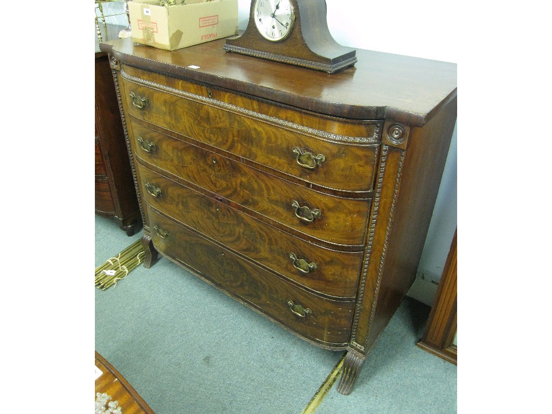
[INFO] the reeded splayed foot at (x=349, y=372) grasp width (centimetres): 6
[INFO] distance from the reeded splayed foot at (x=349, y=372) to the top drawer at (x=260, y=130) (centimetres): 91
